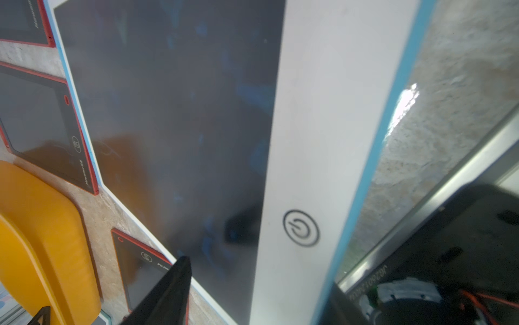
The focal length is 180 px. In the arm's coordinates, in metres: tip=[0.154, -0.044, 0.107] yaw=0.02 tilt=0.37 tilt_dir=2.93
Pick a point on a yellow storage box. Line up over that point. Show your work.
Yellow storage box: pixel (47, 275)
Spot straight below the gripper: (249, 266)
Error right in the image ≈ -0.355 m
Error up in the image ≈ -0.187 m
Image right, in the arm's axes = (cos(yaw), sin(yaw)) = (cos(0.02), sin(0.02)) = (1.000, 0.020)
Image up, in the arm's axes = (-sin(yaw), cos(yaw)) = (-0.020, 1.000)
Move = error right * image right + error up * image up = -0.355 * (1.000, 0.020) + (-0.187) * (-0.020, 1.000) = (-0.351, -0.194) m
Goal = tip + move = (0.154, -0.044) + (-0.351, -0.194) = (-0.197, -0.238) m
Distance to move = sqrt((-0.351)^2 + (-0.194)^2) = 0.401 m
Lined up before the move (within 0.02 m)? 0.401 >= 0.02, so no
